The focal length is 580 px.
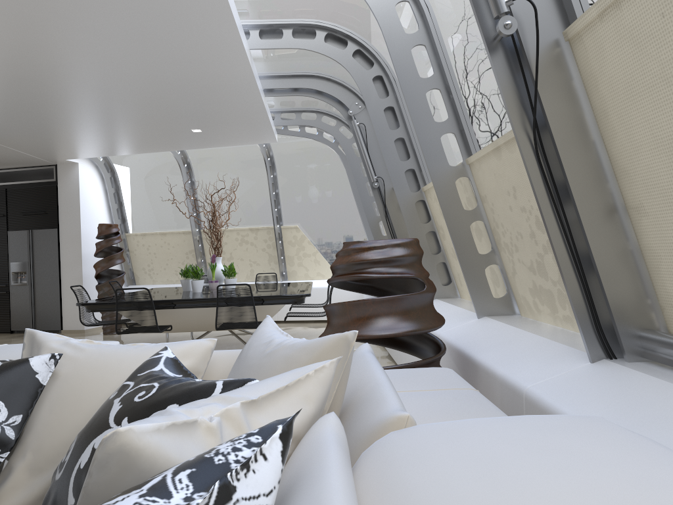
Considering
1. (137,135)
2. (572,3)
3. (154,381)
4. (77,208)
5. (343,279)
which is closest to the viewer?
(154,381)

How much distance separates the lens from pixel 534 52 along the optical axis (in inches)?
82.5

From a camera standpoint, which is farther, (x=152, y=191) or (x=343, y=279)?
(x=152, y=191)

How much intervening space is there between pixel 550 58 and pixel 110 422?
1849mm

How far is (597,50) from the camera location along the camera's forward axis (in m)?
1.92

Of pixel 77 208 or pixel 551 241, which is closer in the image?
pixel 551 241

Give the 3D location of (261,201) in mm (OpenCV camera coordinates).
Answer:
(-1333, -910, 10415)

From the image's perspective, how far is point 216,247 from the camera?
7.75 meters

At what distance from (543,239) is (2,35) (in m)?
4.14

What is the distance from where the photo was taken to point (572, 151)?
210cm

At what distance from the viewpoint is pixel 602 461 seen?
32.4 inches

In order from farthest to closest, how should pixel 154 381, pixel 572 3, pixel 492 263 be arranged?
pixel 492 263 → pixel 572 3 → pixel 154 381

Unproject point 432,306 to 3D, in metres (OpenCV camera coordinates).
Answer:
(0.49, 0.28, 2.99)

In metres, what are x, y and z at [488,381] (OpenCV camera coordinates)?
(0.69, 0.58, 2.64)

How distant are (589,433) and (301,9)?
4.68 m

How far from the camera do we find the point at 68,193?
32.7 feet

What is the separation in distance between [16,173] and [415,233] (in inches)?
343

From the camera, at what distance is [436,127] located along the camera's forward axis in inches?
146

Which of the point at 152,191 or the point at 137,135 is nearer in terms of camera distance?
the point at 137,135

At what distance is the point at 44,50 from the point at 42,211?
20.0 ft

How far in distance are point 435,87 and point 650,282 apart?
2.05m

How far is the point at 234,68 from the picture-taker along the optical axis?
532 cm

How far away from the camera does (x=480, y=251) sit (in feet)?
13.4
